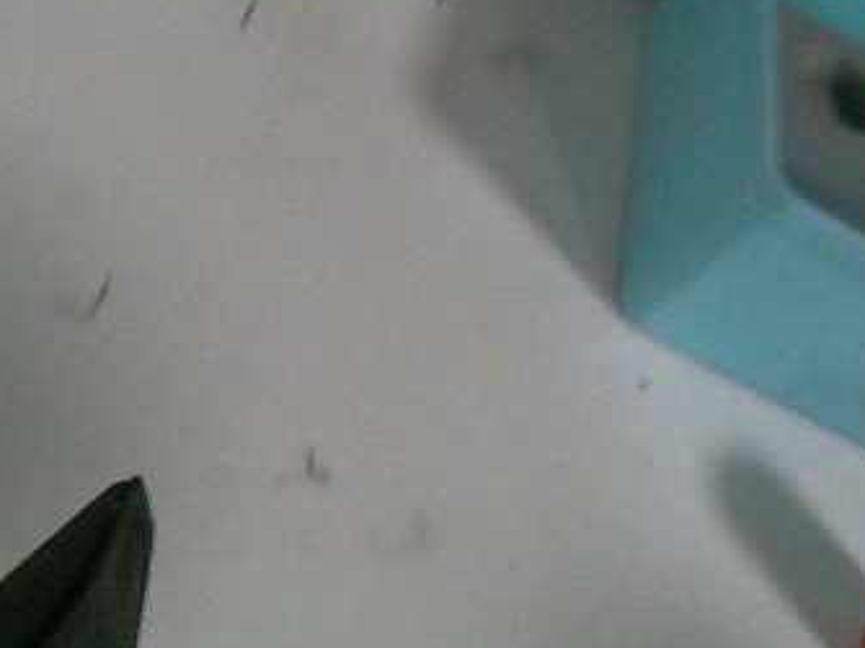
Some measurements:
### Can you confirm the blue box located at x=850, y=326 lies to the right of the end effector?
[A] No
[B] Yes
[B] Yes

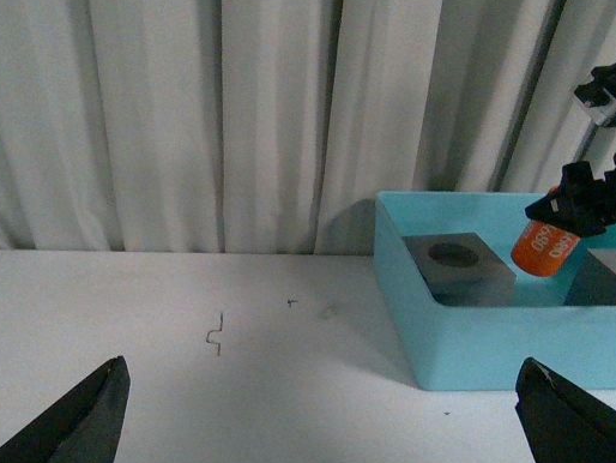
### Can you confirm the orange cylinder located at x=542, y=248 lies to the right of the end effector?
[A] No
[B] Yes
[B] Yes

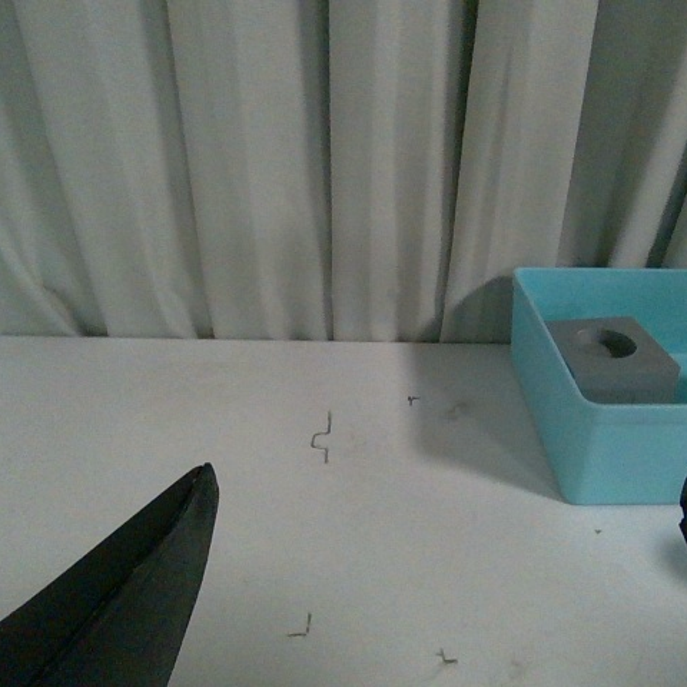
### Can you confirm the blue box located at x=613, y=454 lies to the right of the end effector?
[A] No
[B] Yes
[B] Yes

